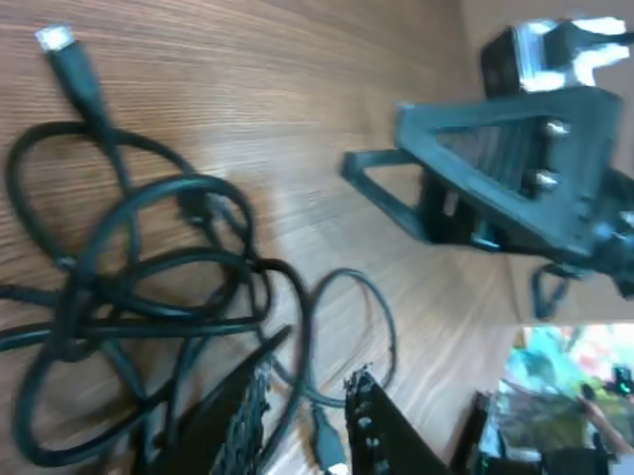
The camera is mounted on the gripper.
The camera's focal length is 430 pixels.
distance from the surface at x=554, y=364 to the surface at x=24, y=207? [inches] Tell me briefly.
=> Estimated: 96.4 inches.
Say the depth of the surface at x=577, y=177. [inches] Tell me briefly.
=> Approximately 6.6 inches.
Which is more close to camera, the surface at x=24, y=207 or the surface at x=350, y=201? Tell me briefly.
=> That's the surface at x=24, y=207.
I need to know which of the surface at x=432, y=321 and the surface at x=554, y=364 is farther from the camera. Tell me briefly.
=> That would be the surface at x=554, y=364.
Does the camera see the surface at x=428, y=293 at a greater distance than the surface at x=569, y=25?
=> Yes
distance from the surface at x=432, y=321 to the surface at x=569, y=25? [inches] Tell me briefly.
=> Somewhere around 14.1 inches.
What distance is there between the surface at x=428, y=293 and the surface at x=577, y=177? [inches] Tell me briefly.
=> approx 14.1 inches
